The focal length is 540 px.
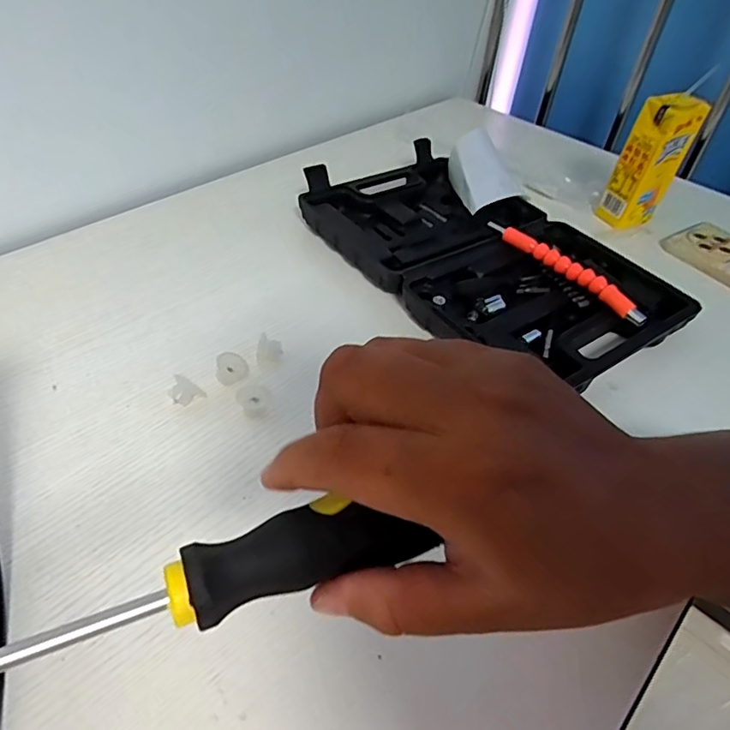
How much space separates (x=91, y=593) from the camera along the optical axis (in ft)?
0.984

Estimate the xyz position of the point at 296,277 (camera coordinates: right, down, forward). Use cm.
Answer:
(-6.5, -8.2, 50.8)

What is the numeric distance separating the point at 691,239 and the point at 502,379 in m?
0.555

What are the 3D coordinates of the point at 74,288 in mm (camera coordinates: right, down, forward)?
(-262, -69, 491)

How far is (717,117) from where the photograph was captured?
0.769 m

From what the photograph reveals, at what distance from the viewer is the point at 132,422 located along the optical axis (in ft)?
1.261

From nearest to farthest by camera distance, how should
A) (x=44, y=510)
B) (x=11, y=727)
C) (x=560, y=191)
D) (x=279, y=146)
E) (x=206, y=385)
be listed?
(x=11, y=727), (x=44, y=510), (x=206, y=385), (x=560, y=191), (x=279, y=146)

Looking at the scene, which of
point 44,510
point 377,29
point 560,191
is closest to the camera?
point 44,510

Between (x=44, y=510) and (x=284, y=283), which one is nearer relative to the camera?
(x=44, y=510)

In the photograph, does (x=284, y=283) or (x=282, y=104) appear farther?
(x=282, y=104)

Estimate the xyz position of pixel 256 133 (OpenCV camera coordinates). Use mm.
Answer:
(-255, -544, 1275)

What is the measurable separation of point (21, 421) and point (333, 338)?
23.2 centimetres

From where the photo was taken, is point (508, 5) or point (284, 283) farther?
point (508, 5)

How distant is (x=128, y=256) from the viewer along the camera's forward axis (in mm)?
528

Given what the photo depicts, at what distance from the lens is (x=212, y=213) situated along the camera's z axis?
59.9 cm

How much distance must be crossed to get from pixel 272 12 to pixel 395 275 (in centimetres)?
90.0

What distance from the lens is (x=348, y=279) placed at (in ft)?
1.687

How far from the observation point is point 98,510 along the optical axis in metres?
0.337

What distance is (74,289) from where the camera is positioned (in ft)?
1.609

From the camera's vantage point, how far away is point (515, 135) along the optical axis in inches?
35.47

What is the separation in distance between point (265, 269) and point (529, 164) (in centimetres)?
49.6

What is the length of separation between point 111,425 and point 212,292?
16.0 cm

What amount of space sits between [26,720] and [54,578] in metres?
0.070
